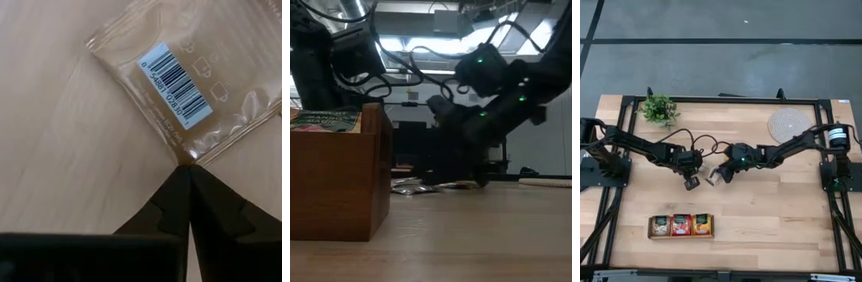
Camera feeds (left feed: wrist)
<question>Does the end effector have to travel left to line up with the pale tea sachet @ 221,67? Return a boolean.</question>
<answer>false</answer>
